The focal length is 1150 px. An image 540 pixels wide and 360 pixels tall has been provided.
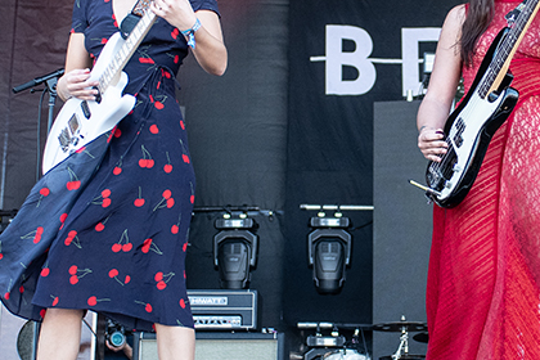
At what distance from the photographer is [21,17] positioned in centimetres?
930

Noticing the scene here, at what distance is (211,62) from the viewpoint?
352 cm

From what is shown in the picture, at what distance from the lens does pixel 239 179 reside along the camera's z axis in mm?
9063

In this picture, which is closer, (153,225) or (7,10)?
(153,225)

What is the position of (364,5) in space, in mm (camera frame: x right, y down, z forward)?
(773, -1428, 9360)

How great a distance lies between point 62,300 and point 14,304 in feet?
0.70

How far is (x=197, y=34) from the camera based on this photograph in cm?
342

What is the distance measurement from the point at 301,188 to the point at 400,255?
110 centimetres

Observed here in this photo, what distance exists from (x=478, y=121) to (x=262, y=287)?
578 centimetres

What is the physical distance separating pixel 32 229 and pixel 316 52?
20.1ft

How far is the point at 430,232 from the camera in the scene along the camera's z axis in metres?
8.34

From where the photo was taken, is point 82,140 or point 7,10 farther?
point 7,10

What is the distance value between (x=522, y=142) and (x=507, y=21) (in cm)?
38

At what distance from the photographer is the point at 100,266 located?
328 cm

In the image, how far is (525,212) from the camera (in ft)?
10.9

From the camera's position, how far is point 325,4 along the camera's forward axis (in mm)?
9344

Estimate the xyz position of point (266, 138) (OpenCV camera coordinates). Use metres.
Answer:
(-0.02, -0.33, 9.11)

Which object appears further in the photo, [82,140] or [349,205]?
[349,205]

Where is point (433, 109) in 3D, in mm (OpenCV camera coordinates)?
(516, -220, 3600)

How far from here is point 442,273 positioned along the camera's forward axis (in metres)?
3.46

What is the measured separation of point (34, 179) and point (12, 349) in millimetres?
2305
